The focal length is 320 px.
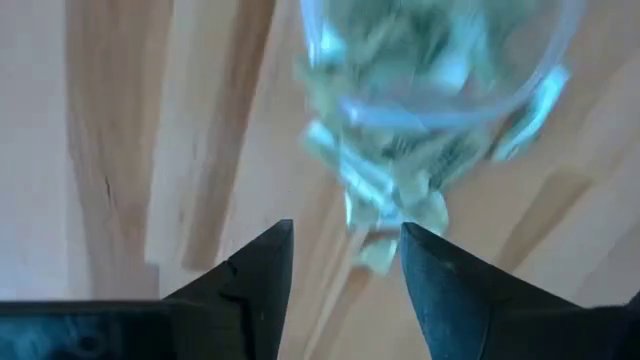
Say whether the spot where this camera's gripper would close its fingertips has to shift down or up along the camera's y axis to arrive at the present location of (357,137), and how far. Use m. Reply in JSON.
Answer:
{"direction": "up", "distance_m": 0.044}

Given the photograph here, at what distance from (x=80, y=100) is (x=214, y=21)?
0.256 ft

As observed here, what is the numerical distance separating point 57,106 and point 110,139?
27mm

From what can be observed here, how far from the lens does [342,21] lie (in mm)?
149

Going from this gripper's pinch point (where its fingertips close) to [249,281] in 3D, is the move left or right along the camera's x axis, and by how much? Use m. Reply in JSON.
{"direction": "left", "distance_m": 0.025}

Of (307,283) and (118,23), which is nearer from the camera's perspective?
(118,23)

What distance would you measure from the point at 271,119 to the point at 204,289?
12.0 cm

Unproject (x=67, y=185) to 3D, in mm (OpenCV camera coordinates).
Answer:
(-140, 1, 176)

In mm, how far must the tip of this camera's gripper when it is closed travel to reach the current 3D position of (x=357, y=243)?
101

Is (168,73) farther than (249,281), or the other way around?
(168,73)

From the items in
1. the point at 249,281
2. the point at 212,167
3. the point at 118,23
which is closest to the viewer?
the point at 249,281

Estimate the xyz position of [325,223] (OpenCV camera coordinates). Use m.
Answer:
(0.002, 0.025, 0.200)

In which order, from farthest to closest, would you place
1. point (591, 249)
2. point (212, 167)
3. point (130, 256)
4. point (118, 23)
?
point (591, 249), point (130, 256), point (212, 167), point (118, 23)

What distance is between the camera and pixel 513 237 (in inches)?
8.53

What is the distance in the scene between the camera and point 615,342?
3.8 centimetres

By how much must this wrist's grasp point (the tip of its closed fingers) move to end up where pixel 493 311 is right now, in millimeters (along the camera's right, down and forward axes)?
(22, 5, -50)

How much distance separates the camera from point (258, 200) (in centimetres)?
19.0

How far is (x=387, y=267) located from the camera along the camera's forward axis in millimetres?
218

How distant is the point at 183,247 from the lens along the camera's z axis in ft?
0.656

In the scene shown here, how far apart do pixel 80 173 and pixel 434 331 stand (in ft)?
0.622

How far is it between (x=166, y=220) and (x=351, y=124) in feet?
0.399

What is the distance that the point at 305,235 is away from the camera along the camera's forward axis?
0.666 ft

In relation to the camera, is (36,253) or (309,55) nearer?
(309,55)

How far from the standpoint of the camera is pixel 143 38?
14.9cm

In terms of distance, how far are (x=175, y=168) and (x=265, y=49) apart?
0.265 feet

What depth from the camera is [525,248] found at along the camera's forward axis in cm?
22.2

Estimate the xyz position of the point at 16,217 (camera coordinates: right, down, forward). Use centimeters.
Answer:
(-17.4, 1.9, 18.2)
